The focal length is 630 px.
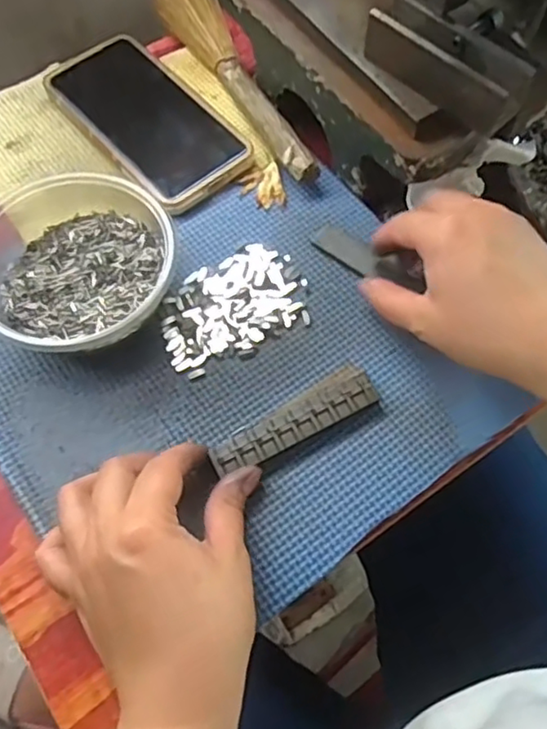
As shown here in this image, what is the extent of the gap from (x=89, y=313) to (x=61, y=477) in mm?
93

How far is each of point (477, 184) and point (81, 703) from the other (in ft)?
1.190

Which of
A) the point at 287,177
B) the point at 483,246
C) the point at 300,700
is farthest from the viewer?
the point at 300,700

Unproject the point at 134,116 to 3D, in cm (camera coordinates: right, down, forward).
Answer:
(-9.7, -17.2, 44.5)

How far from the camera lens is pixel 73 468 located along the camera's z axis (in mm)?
347

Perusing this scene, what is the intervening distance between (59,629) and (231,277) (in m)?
0.219

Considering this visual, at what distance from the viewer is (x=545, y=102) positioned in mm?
377

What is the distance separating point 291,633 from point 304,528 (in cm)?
75.0

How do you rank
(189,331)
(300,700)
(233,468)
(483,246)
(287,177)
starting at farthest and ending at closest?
(300,700)
(287,177)
(189,331)
(233,468)
(483,246)

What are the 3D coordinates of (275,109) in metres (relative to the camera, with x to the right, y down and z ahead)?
(0.001, -0.175, 0.440)

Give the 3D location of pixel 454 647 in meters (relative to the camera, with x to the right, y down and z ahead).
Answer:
(0.123, 0.193, 0.428)

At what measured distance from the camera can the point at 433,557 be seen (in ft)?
1.462

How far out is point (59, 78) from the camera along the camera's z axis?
461 millimetres

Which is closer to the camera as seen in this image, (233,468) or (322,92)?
(233,468)

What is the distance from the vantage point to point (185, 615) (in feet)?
0.848

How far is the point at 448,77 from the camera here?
0.338 metres

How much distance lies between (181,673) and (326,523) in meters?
0.110

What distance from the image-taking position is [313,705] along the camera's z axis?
48.0 centimetres

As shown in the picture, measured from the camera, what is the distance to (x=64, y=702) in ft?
1.004

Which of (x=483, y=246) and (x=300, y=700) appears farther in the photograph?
(x=300, y=700)

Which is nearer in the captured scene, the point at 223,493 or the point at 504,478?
the point at 223,493

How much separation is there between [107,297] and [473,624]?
1.057 ft

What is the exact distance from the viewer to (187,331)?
0.379m
